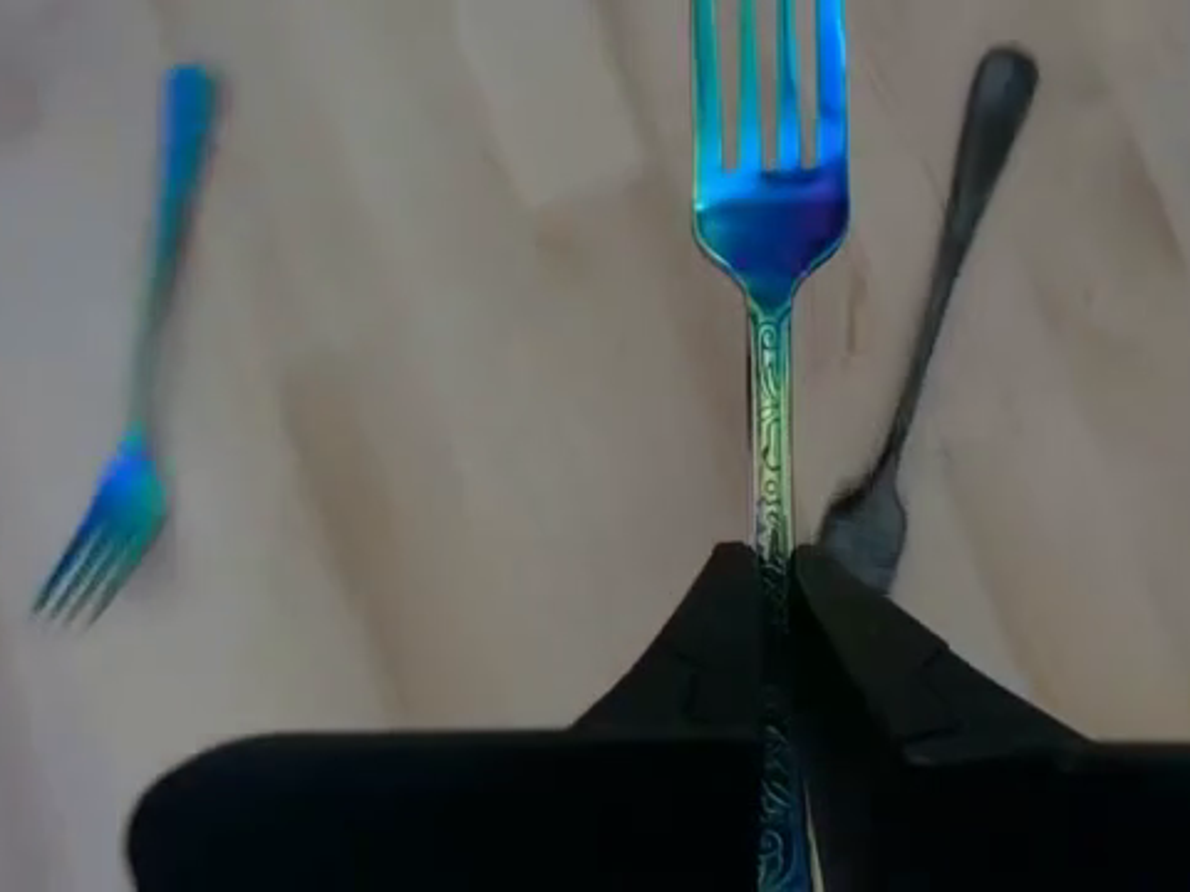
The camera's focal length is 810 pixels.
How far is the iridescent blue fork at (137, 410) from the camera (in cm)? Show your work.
Actual size ≈ 17.1 cm
Edges: (86, 614), (215, 103)
Size in pixels = sqrt((215 - 86)^2 + (614 - 103)^2) = 527 px
Distance = focal length * actual size / size in pixels = 810 * 17.1 / 527 = 26.3 cm
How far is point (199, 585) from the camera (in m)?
0.25
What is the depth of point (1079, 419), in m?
0.25
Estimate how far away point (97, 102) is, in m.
0.26
